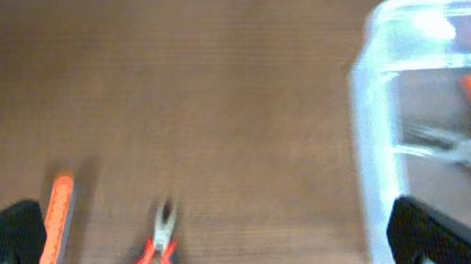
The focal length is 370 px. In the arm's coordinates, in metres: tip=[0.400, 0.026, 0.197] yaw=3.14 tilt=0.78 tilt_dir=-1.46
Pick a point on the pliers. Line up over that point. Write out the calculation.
Pliers: at (162, 245)
Spot straight below the gripper: (244, 211)
Error right in the picture ~ -0.065 m
Error up in the picture ~ -0.026 m
Picture right, in the arm's axes = (cos(yaw), sin(yaw)) = (cos(3.14), sin(3.14)) = (-1.000, 0.002)
Picture up, in the arm's axes = (-sin(yaw), cos(yaw)) = (-0.002, -1.000)
Move = error right * picture right + error up * picture up = -0.065 * (-1.000, 0.002) + (-0.026) * (-0.002, -1.000) = (0.065, 0.026) m
Target = tip + move = (0.400, 0.026) + (0.065, 0.026) = (0.465, 0.052) m
Length of the move = sqrt(0.065**2 + 0.026**2) = 0.070 m
Already lined up (within 0.02 m)? 0.070 >= 0.02, so no
